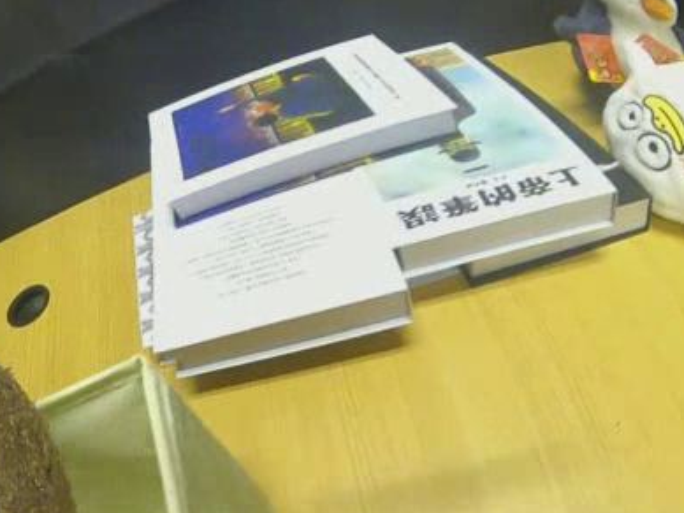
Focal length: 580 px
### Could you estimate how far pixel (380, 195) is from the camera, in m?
0.400m.

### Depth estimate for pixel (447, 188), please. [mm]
391mm.

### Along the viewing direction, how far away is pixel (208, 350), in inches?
13.9in.

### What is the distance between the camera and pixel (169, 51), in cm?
61.7cm.

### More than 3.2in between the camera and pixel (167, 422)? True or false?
True.

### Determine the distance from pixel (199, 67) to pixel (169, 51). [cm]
4.0cm.

